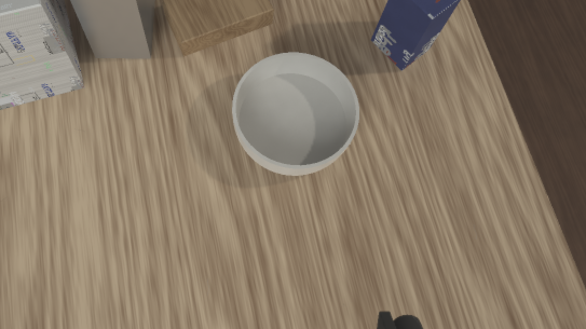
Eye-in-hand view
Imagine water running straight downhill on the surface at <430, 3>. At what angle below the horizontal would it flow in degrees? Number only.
0
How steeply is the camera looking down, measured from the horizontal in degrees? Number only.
70
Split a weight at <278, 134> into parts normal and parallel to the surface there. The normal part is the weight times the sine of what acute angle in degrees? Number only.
90
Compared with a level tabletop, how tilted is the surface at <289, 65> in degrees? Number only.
83
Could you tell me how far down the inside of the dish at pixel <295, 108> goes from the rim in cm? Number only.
2.0
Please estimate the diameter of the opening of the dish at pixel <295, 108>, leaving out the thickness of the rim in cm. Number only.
7.2
